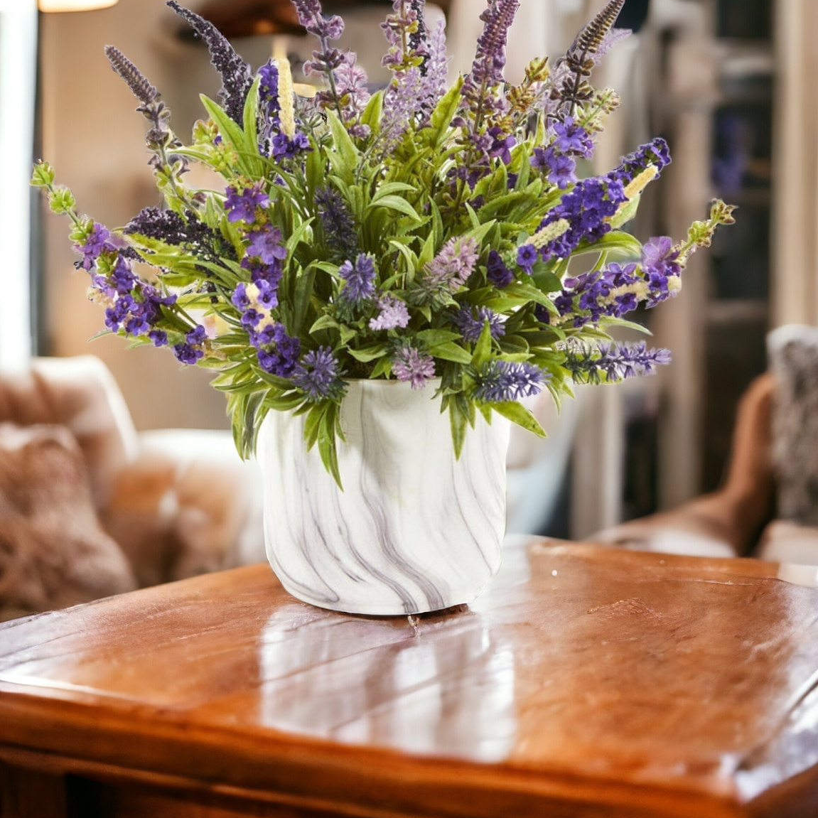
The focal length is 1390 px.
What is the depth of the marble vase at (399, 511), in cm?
124.7
